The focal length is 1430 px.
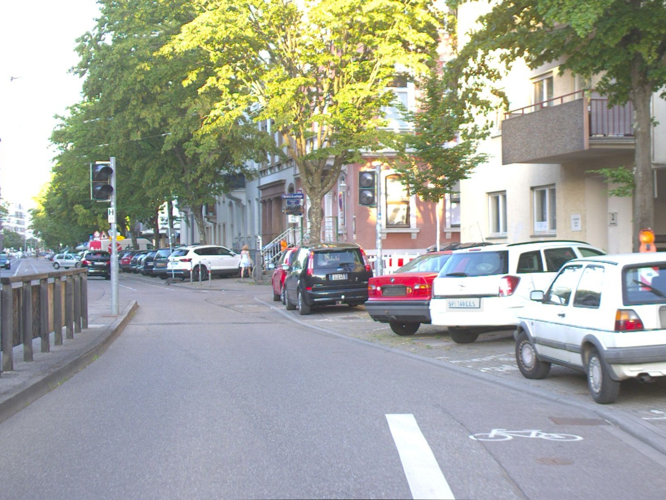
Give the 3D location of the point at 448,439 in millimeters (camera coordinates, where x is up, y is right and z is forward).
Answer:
(-1540, 942, 11653)

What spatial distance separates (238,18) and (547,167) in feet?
31.1

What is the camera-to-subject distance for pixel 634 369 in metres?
13.4

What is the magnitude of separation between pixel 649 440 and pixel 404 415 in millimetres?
2566

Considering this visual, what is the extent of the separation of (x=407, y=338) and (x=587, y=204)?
1140 centimetres

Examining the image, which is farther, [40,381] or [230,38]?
[230,38]

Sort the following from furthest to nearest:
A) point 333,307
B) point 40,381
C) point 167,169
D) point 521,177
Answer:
point 167,169
point 521,177
point 333,307
point 40,381

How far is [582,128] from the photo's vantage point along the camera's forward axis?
98.4ft

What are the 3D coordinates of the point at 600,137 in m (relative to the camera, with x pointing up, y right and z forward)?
(2.31, 5.51, 29.32)

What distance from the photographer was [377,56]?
148 ft

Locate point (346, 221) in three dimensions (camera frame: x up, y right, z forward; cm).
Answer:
(108, 50, 5372)

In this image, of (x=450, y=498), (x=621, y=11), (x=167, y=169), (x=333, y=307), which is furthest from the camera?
(x=167, y=169)

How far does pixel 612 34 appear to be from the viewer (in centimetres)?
1927

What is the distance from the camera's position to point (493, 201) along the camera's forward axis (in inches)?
1599

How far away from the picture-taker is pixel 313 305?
3212 cm

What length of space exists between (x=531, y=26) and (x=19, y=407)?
13221 millimetres

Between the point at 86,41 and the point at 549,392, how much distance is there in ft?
181

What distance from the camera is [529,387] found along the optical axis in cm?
1584

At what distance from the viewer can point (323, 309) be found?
104 ft

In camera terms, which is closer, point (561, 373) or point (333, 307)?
point (561, 373)

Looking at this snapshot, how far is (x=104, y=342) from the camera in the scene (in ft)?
71.0

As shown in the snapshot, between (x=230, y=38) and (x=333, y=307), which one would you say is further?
(x=230, y=38)

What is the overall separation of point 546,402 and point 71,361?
631 cm
